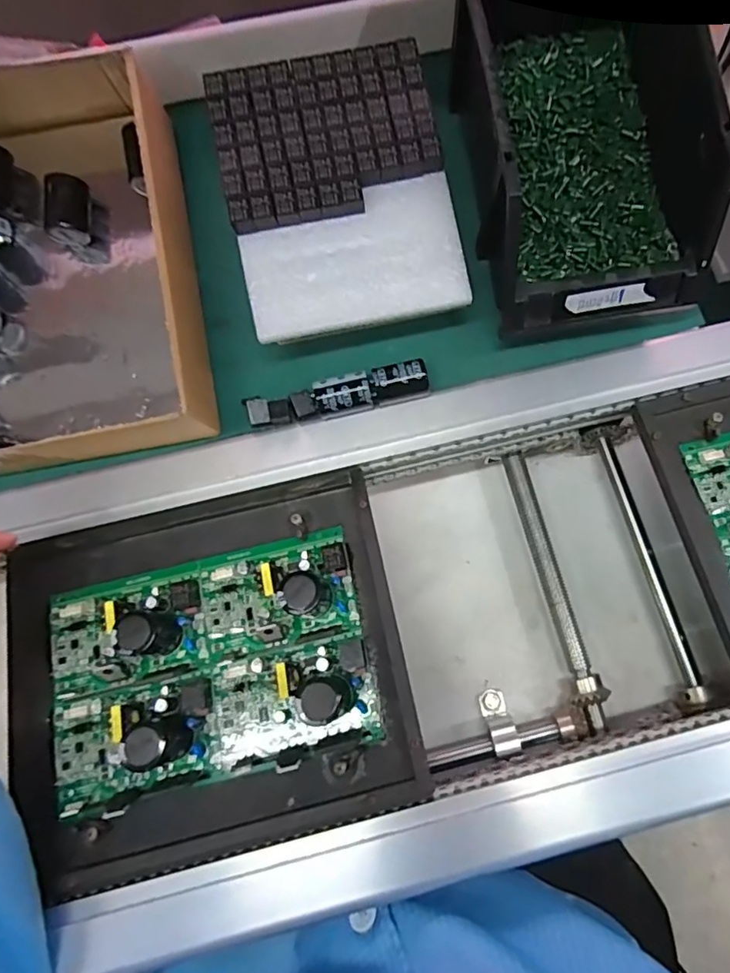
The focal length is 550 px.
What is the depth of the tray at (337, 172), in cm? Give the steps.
Endpoints: (312, 55), (366, 327)
Physical size ≈ 19.8 cm
Size in pixels = √((366 − 312)² + (327 − 55)²) = 277 px
Depth = focal length × physical size ÷ size in pixels = 550 × 19.8 ÷ 277 = 39.3 cm
